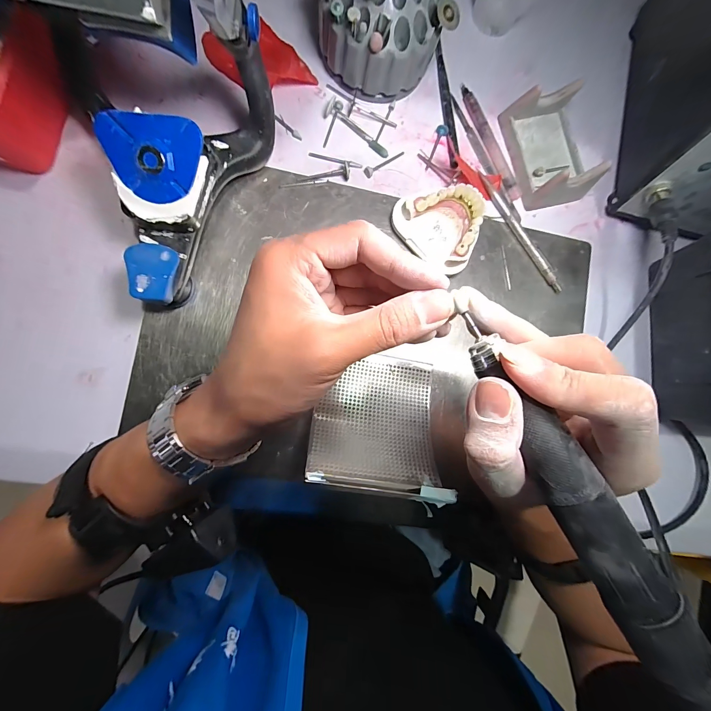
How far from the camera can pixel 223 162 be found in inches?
9.95

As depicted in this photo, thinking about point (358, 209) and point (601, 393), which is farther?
point (358, 209)

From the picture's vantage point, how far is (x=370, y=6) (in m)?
0.235

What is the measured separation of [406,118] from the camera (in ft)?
0.983

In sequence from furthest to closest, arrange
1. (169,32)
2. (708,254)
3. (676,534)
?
1. (676,534)
2. (708,254)
3. (169,32)

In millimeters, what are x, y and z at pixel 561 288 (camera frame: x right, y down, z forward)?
(201, -65, 305)

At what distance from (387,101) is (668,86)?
0.247 meters

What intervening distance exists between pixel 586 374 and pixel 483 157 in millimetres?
279

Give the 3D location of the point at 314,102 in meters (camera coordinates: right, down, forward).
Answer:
(-0.038, -0.233, 0.289)

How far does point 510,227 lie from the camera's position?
305 millimetres

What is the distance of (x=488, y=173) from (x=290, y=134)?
19.1 centimetres

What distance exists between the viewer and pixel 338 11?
234 mm

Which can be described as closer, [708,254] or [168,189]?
[168,189]

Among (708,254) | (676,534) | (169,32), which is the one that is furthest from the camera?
(676,534)

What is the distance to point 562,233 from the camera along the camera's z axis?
315 mm

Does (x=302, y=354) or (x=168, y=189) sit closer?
(x=302, y=354)

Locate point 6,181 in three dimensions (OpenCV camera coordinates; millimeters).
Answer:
(-277, -137, 248)

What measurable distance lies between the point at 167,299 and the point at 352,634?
1.196ft

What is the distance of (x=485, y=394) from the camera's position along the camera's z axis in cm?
13.1

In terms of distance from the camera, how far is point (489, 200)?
305 millimetres

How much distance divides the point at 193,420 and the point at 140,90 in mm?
300

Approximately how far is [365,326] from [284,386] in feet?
0.143

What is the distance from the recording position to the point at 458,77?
30.4 cm
